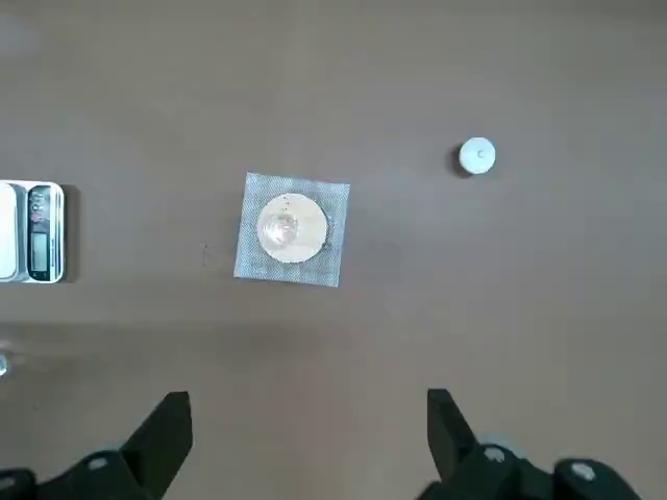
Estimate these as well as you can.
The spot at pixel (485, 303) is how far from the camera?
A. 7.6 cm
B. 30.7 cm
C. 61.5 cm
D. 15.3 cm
C
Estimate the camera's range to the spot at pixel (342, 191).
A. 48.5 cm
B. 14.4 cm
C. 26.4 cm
A
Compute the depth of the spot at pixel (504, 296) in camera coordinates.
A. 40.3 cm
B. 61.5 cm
B
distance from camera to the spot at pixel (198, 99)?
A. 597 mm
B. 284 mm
A
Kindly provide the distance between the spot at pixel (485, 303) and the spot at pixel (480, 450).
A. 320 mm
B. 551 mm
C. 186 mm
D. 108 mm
B
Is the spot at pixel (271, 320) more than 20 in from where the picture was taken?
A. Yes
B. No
A
